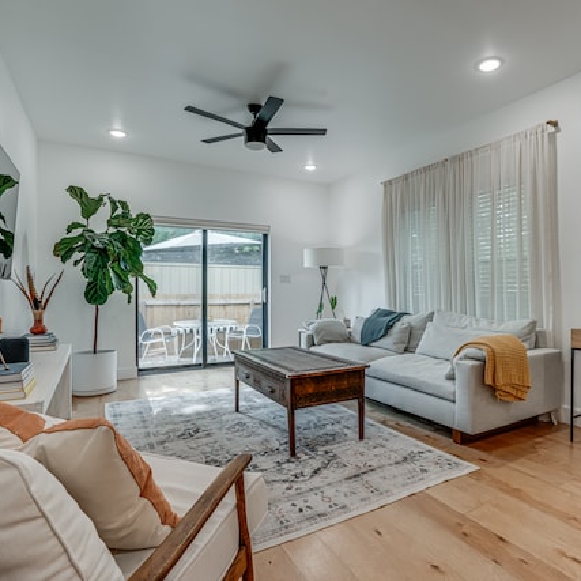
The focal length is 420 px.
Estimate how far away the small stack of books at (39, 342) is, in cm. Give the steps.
Edge pixels: (28, 343), (58, 339)
Actual span ~ 24.0 cm
Apparent span = sqrt((58 - 28)**2 + (343 - 339)**2) = 30 px
Distance = focal length * actual span / apparent span = 420 * 24.0 / 30 = 336.0 cm
